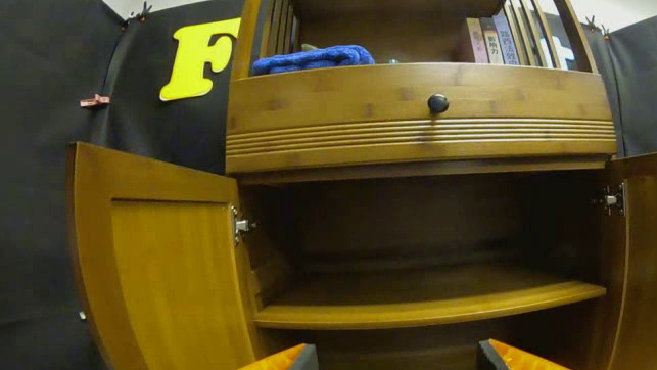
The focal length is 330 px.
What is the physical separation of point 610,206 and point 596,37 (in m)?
1.254

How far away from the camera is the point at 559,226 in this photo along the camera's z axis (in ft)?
1.687

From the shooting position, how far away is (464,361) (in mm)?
646

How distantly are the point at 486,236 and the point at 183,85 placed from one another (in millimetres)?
990

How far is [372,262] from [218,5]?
3.590 feet

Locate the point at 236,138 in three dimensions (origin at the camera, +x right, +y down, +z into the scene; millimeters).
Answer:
(-128, -72, 433)

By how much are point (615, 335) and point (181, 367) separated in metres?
0.562

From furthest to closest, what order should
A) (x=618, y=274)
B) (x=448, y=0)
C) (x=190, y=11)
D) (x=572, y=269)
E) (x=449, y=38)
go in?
(x=190, y=11) > (x=449, y=38) > (x=448, y=0) > (x=572, y=269) > (x=618, y=274)

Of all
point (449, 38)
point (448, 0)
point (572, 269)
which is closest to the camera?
point (572, 269)

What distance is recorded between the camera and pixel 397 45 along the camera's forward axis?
0.825m

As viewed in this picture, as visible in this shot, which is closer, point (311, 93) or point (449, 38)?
point (311, 93)

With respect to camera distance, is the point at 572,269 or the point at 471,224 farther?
the point at 471,224

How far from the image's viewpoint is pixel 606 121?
0.346 m

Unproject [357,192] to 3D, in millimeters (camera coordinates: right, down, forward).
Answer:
(68, 21, 784)

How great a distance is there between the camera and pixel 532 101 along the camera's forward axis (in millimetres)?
374

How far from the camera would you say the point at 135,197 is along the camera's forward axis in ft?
0.691

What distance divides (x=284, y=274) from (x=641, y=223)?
62.8 cm

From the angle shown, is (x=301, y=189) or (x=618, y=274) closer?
(x=618, y=274)

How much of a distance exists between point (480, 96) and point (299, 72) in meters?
0.252

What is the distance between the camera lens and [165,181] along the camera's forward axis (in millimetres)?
255

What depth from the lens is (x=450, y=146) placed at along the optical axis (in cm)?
38.8

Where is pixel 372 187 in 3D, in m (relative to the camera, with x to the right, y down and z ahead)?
(0.105, 0.007, 0.778)

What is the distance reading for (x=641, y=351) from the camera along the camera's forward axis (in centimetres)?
22.8
